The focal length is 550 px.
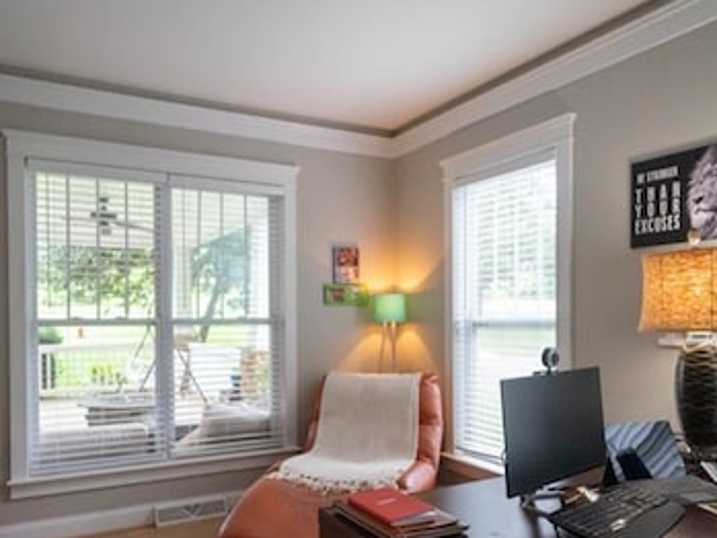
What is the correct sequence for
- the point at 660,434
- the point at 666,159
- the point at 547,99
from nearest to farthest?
the point at 660,434 → the point at 666,159 → the point at 547,99

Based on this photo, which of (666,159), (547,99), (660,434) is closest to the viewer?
(660,434)

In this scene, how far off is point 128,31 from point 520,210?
2262mm

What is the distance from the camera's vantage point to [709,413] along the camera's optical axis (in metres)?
2.00

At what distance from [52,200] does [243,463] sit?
1996 millimetres

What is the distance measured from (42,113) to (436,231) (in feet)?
8.26

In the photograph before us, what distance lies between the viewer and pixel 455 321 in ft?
12.0

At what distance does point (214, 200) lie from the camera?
11.7 feet

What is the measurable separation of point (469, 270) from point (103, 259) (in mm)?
2260

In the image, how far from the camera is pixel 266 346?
3712 millimetres

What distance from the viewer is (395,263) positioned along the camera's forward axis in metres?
4.23

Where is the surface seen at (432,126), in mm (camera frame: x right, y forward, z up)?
(482, 3843, 948)

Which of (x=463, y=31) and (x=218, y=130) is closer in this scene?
(x=463, y=31)

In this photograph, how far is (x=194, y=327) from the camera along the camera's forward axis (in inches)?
136

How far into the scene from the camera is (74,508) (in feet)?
9.95

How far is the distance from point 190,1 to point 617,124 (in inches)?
80.0

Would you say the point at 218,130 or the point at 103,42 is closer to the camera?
the point at 103,42

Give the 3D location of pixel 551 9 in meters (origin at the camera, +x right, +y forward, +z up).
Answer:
(0.85, 2.63, 1.15)

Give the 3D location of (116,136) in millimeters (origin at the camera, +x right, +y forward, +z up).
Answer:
(-1459, 3276, 783)

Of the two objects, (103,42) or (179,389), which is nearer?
(103,42)

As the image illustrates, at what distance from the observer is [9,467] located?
9.39 ft

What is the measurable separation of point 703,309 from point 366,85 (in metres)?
2.17

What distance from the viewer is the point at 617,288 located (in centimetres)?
270
